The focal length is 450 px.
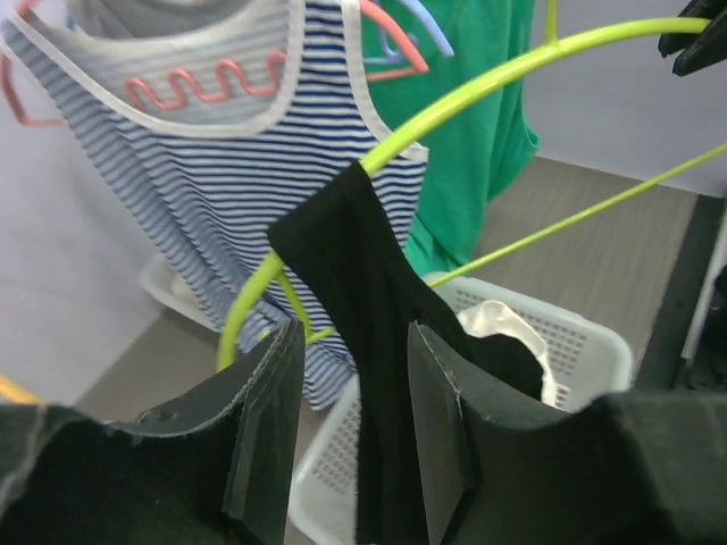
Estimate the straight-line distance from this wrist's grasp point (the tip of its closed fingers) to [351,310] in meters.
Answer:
0.090

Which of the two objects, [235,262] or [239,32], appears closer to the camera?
[239,32]

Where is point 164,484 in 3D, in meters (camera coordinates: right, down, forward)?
(-0.023, 0.024, 0.050)

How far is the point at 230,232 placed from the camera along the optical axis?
0.478 m

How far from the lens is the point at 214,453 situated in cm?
5.6

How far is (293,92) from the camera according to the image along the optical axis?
1.162 feet

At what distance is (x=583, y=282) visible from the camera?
2.163 feet

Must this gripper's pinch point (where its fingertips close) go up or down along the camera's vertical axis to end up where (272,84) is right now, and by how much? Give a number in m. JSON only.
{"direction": "up", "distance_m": 0.174}

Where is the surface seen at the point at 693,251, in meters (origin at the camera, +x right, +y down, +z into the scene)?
(0.495, -0.035, 0.663)

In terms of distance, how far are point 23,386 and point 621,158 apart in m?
1.020

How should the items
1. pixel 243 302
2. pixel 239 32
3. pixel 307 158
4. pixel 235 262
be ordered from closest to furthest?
pixel 243 302 < pixel 239 32 < pixel 307 158 < pixel 235 262

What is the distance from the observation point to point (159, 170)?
42.9 centimetres

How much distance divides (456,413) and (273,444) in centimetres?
4.1

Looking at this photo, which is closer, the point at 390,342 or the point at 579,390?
the point at 390,342

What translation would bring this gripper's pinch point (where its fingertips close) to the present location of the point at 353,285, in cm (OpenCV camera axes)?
(-0.2, -1.3, 8.2)

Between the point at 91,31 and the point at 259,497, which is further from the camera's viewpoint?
the point at 91,31

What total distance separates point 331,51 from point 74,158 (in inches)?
17.55

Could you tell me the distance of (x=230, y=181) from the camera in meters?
0.432

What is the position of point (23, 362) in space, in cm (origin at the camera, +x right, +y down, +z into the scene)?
(-48.0, 12.4, 62.1)

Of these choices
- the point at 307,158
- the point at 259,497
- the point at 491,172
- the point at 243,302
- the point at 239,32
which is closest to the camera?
the point at 259,497

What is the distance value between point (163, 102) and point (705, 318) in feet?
2.267

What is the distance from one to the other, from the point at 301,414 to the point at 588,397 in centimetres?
36.8

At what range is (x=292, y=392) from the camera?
119 millimetres

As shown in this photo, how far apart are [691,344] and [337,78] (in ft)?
1.824

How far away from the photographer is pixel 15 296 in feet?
1.916

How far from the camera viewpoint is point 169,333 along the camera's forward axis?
2.464ft

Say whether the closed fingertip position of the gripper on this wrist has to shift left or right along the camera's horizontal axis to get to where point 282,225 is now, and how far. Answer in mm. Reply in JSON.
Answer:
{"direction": "left", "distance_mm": 35}
